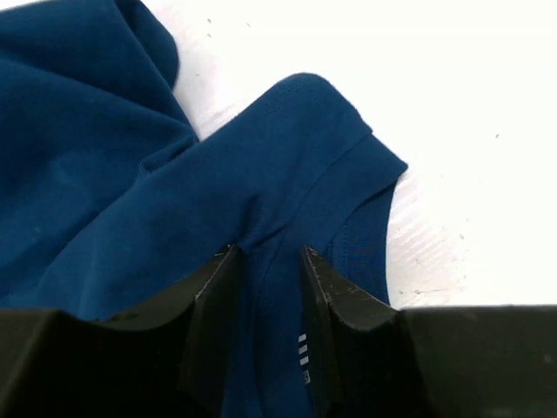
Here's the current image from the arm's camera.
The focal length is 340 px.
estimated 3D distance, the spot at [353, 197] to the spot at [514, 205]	0.071 m
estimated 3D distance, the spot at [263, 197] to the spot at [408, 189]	0.066 m
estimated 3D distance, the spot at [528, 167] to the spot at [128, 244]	0.172 m
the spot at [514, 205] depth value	0.149 m
